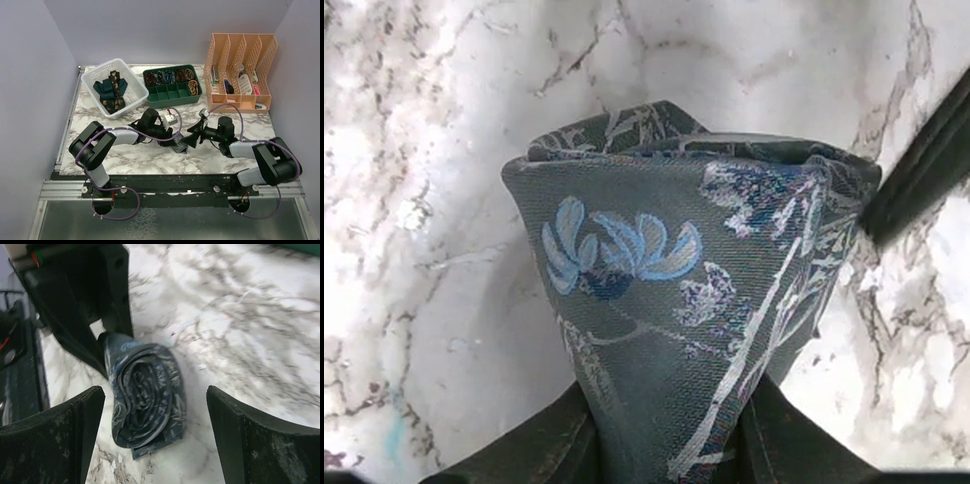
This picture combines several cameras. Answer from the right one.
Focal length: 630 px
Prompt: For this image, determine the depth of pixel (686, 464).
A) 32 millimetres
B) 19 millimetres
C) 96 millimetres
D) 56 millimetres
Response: C) 96 millimetres

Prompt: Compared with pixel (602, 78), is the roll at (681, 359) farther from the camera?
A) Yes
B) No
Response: B) No

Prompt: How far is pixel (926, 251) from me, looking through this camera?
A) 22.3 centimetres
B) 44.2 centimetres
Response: A) 22.3 centimetres

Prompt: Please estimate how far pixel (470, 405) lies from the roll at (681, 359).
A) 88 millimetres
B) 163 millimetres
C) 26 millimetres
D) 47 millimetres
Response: A) 88 millimetres

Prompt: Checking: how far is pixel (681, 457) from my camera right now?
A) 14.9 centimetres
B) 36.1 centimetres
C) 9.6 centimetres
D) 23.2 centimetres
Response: C) 9.6 centimetres

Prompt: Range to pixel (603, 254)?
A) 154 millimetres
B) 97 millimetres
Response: B) 97 millimetres

